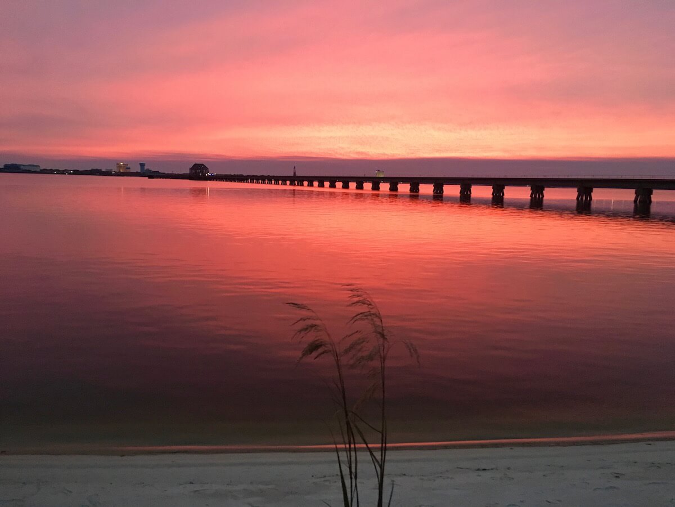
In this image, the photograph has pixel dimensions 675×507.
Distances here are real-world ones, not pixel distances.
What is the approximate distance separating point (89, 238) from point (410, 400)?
32.4 m

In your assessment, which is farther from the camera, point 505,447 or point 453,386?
point 453,386

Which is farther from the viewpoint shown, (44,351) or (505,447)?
(44,351)

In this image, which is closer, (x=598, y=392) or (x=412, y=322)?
(x=598, y=392)

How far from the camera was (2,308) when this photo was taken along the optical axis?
56.3ft

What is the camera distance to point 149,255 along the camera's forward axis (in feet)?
97.3

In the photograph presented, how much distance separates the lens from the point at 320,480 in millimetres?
6699

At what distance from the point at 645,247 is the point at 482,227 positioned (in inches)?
639

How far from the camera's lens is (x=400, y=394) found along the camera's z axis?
10.9 m

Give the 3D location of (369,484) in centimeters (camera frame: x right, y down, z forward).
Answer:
(37, 265, 663)

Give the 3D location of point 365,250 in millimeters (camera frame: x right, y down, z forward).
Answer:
(1654, -150, 34188)

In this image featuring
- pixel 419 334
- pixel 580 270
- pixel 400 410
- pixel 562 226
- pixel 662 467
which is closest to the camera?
pixel 662 467

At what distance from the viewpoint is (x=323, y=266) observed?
1078 inches

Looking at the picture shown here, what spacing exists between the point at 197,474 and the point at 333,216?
194 ft

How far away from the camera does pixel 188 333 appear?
1481cm

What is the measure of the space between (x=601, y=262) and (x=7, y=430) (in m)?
29.5

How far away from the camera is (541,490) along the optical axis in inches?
251

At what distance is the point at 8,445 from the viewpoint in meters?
8.38

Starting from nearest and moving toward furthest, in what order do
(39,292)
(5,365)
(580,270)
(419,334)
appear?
(5,365)
(419,334)
(39,292)
(580,270)

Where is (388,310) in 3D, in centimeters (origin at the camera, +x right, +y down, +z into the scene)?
(161, 179, 1825)

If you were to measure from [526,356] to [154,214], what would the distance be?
2117 inches

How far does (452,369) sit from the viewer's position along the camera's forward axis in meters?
12.4

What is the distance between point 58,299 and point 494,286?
52.5ft
